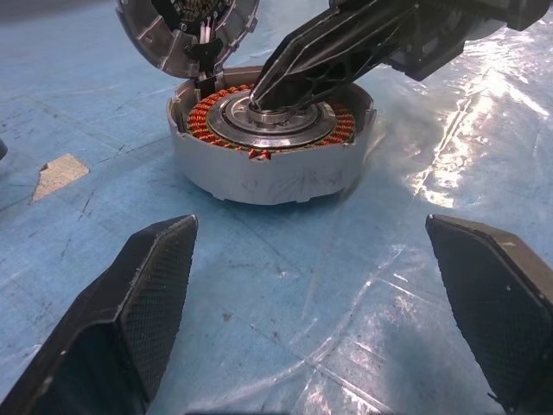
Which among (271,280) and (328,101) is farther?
(328,101)

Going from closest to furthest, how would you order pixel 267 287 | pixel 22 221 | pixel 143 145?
pixel 267 287, pixel 22 221, pixel 143 145

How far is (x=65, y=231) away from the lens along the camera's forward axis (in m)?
0.135

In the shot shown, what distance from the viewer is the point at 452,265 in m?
0.089

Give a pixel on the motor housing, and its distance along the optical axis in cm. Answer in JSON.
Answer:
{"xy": [269, 138], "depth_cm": 14.0}

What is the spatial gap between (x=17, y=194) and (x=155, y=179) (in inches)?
2.36

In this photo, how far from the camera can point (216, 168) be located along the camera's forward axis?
129mm

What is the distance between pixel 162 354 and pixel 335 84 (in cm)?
11.8

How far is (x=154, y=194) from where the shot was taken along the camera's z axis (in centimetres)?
15.5

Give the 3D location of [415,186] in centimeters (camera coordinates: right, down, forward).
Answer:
(6.7, -1.1, 16.6)

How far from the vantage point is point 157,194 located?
15.4cm

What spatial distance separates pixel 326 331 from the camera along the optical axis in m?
0.105

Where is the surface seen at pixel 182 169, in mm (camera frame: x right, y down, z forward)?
(-40, -17, 146)

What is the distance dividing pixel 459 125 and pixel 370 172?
0.089 metres

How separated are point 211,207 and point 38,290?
69 mm

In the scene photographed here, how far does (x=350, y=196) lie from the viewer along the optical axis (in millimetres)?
157

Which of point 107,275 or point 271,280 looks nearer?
point 107,275

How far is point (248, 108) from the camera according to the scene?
15.1 centimetres
